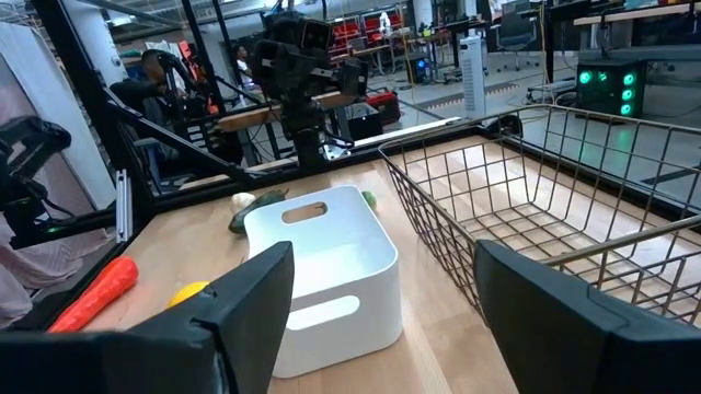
1. Which is nearer to us in this shot, the point at [386, 27] or the point at [287, 61]?
the point at [287, 61]
2. Estimate how far from the lens the point at [20, 190] is.
73.0 cm
3. How far away from the viewer does the point at [228, 188] sit?
79.1 cm
